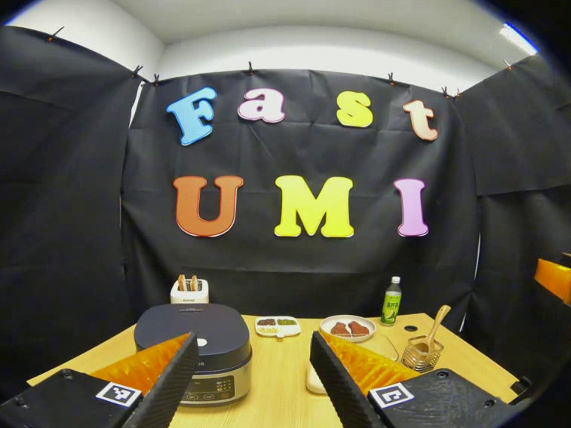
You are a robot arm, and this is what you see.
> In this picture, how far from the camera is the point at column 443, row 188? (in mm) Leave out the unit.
940
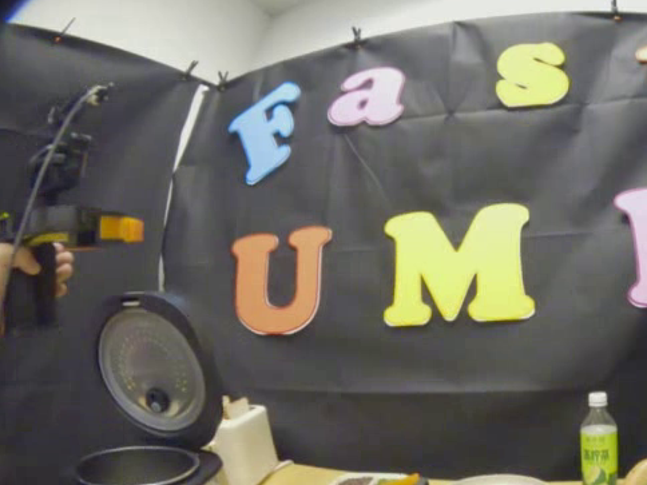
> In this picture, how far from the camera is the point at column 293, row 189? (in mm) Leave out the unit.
1265
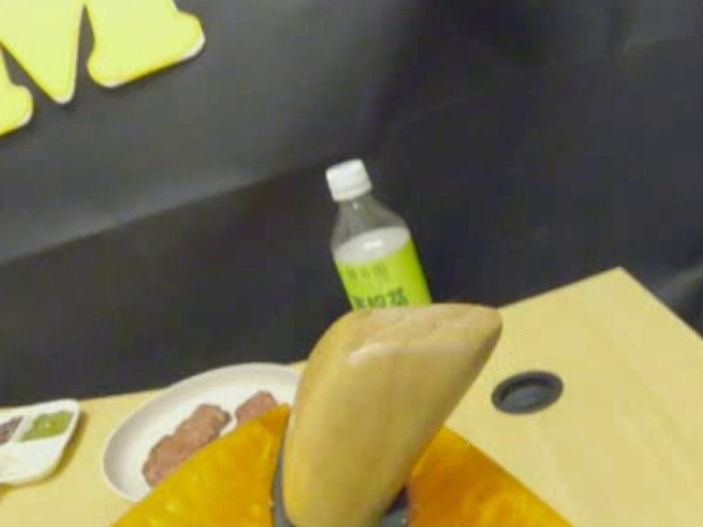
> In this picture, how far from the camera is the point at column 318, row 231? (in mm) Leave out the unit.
690
